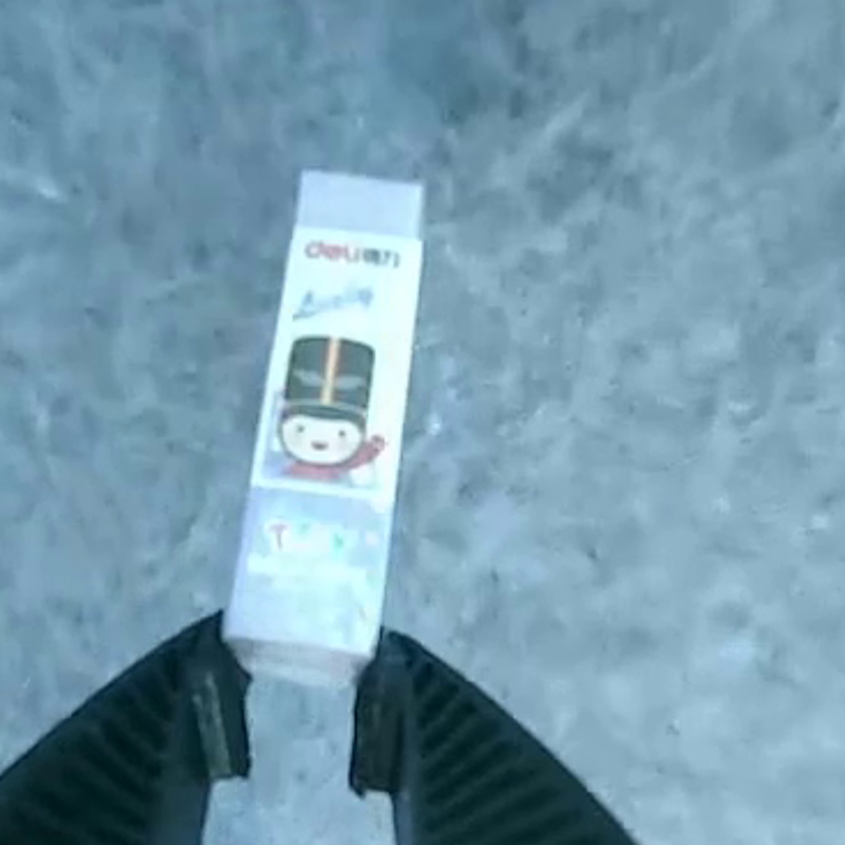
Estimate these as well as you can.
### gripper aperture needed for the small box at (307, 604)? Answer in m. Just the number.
0.016

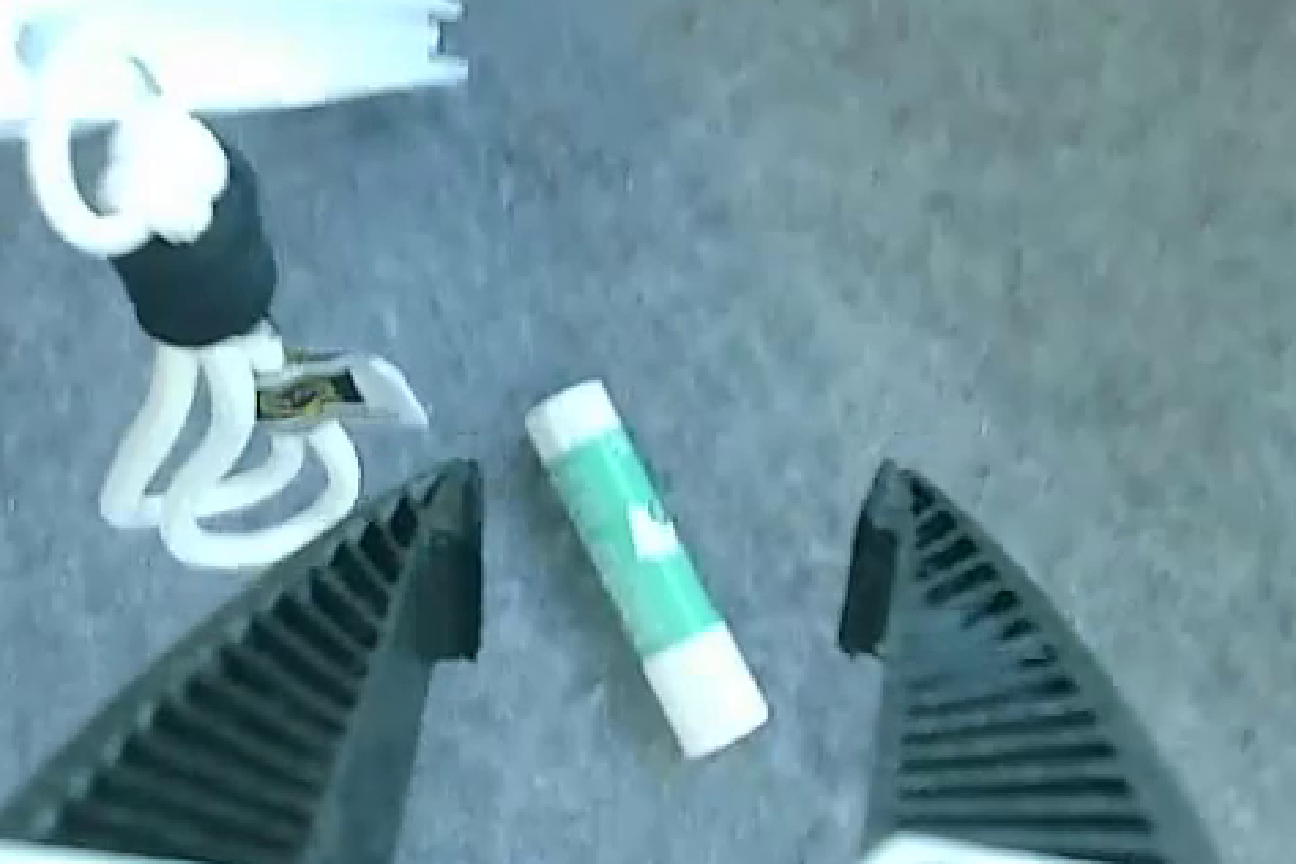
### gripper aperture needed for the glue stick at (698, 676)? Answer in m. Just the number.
0.018

